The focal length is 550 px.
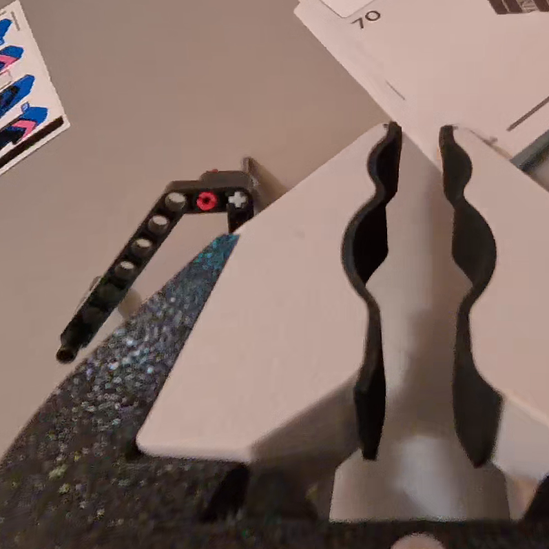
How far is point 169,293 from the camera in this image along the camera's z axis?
93mm

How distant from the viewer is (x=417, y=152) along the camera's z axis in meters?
0.165

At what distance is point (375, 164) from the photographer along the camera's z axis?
11.4 centimetres

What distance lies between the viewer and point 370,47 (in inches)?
7.05

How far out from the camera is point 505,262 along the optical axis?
8.4cm

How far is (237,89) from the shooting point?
20.2 cm
